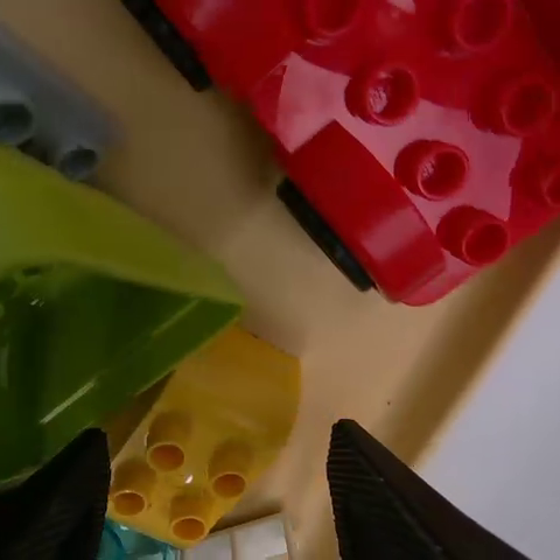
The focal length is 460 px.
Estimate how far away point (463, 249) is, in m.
0.077
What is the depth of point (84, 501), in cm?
7.6
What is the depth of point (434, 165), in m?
0.075
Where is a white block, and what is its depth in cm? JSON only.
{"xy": [247, 541], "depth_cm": 14.1}
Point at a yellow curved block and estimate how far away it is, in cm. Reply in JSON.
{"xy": [243, 385], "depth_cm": 10.0}
